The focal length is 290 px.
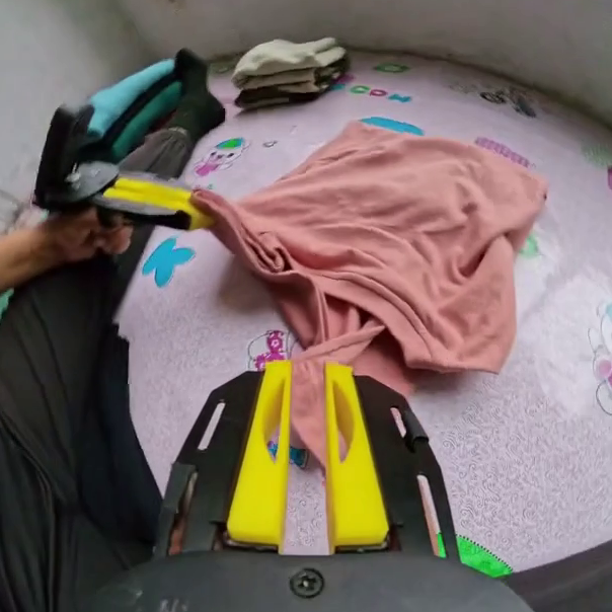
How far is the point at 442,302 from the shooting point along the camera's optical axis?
0.347 metres

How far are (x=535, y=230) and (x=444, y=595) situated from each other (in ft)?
1.784

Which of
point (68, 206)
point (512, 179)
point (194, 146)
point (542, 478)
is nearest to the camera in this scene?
point (542, 478)

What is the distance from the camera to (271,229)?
43.1 cm

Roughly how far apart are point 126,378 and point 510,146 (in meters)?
0.905

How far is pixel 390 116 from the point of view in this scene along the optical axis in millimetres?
623

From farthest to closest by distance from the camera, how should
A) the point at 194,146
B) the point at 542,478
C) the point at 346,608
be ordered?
the point at 194,146
the point at 542,478
the point at 346,608

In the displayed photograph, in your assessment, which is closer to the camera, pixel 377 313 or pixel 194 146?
pixel 377 313

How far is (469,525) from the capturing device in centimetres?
22.0

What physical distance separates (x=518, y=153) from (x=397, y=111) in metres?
0.305

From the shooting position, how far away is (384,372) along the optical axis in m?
0.331

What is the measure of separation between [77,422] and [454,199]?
676 mm

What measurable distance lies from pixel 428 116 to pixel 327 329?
0.624 metres

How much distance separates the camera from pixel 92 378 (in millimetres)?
375

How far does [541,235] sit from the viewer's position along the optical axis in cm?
38.4

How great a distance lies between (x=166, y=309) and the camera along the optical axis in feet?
1.553

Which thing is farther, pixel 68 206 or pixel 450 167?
pixel 450 167

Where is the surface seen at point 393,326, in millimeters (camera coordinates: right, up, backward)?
(107, -23, -337)

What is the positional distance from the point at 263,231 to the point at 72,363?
0.356 meters

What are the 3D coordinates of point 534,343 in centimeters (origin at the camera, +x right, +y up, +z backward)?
(30.7, -3.7, -30.9)

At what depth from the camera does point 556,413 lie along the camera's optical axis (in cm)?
25.9

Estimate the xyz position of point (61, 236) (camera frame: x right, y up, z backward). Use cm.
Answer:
(-33.7, 11.4, -30.9)

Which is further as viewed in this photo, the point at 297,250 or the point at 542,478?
the point at 297,250
